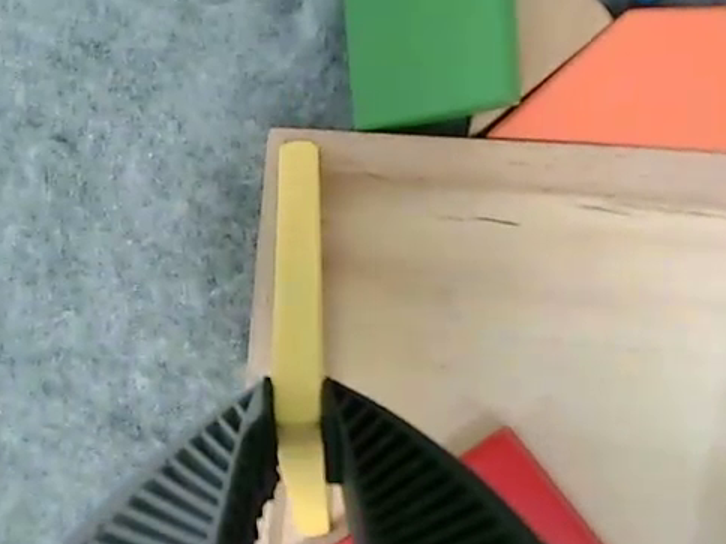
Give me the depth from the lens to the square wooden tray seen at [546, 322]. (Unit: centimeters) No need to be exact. 14 centimeters
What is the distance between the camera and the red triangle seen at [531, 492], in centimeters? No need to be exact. 14 centimeters
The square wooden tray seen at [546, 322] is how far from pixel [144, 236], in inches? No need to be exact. 4 inches
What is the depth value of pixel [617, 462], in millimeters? 140 millimeters
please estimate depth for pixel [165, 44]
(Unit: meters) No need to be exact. 0.16 meters
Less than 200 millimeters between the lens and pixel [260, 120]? Yes
